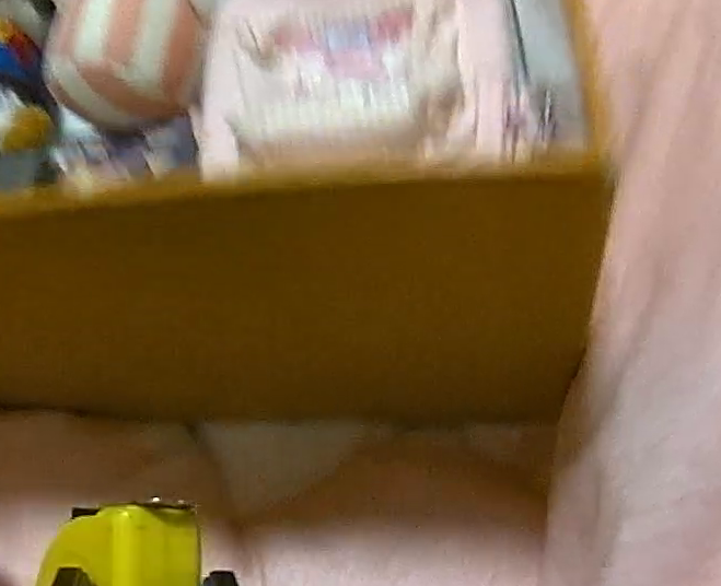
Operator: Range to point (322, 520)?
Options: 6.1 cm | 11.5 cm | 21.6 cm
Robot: 21.6 cm
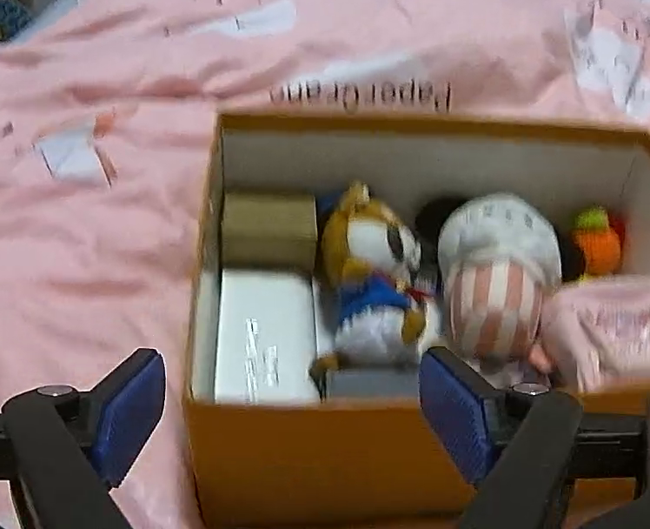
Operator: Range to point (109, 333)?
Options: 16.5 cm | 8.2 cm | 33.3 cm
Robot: 33.3 cm
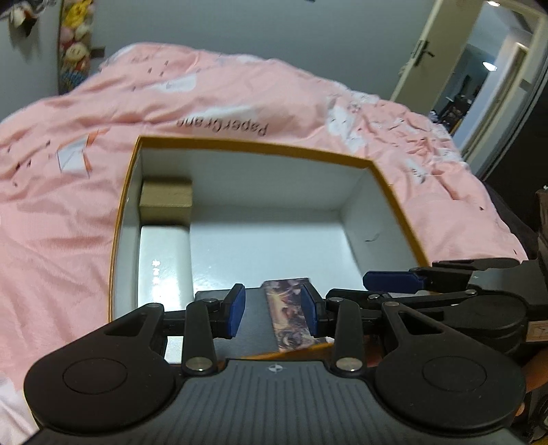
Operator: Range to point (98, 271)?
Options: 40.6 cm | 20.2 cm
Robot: 20.2 cm
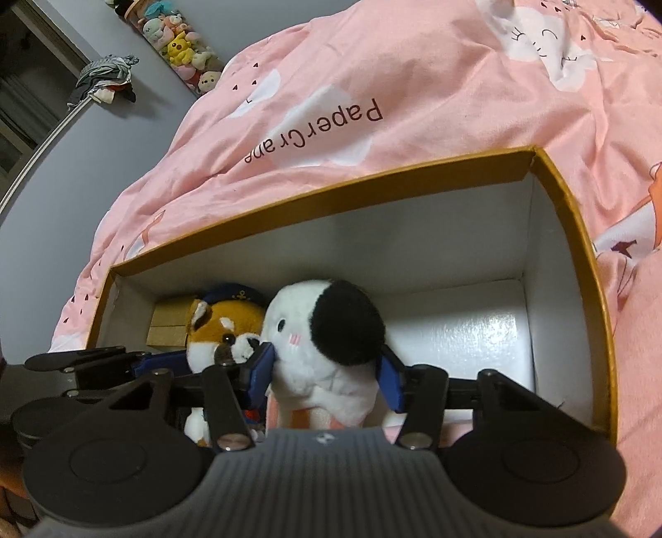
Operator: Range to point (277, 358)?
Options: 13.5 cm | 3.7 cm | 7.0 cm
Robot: 13.5 cm
